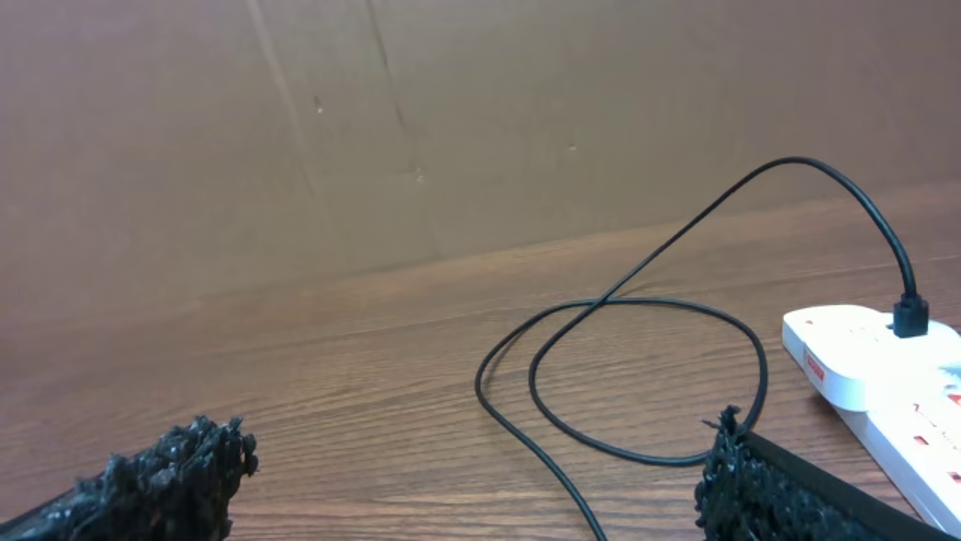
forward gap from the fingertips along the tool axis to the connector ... 15.4 centimeters.
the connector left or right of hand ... Right.
